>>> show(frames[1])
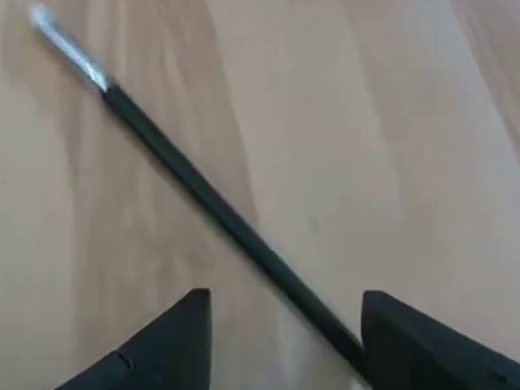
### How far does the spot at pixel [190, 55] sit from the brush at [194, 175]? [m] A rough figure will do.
0.04 meters

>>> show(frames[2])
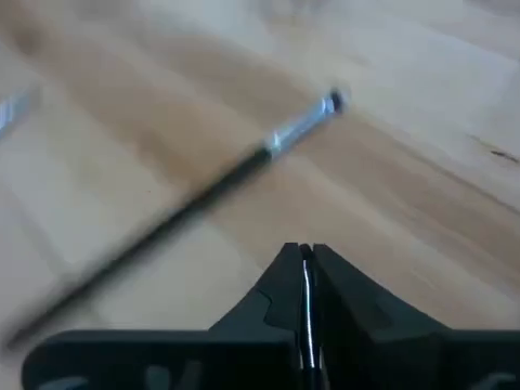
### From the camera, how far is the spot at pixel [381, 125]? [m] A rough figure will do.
0.15 meters

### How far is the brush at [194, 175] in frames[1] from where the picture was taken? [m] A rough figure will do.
0.13 meters

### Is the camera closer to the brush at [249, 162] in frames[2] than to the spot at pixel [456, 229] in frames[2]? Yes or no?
no

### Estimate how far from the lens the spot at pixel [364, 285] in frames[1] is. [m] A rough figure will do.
0.13 meters

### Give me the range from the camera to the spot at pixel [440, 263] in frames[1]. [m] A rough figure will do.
0.13 meters

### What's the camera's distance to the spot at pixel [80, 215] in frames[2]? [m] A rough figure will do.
0.13 meters

